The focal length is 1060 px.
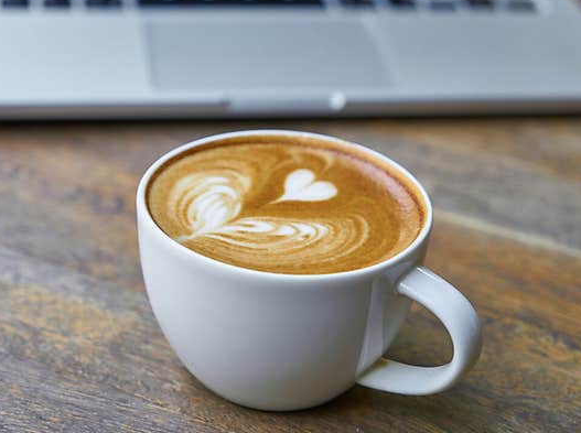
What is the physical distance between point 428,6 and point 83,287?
0.35 meters

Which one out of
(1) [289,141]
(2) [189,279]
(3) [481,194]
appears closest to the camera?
(2) [189,279]

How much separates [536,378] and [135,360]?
17cm

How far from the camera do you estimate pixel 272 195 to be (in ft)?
1.42

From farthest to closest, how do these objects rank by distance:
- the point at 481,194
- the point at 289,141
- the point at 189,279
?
1. the point at 481,194
2. the point at 289,141
3. the point at 189,279

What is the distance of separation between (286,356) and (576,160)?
30 cm

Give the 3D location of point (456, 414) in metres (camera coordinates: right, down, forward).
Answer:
(0.07, 0.08, 0.45)

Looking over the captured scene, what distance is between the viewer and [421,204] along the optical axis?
16.8 inches

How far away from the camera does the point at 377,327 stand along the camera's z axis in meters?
0.40

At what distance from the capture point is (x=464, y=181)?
23.9 inches

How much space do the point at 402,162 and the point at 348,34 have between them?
0.11m

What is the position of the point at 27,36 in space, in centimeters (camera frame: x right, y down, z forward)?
(-16, -11, 64)

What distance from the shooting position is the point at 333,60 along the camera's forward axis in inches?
26.0

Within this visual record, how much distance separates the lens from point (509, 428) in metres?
0.44

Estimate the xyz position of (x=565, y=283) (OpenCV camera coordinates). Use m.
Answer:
(0.13, 0.03, 0.53)

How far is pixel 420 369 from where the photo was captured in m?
0.43

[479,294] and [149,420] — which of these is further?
[479,294]

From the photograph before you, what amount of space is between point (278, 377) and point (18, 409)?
11 cm

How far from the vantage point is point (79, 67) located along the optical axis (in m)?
0.63

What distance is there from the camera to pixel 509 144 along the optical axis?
2.11ft

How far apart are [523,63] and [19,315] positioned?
14.4 inches

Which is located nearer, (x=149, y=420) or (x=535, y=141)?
(x=149, y=420)

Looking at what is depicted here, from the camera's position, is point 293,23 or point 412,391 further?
point 293,23
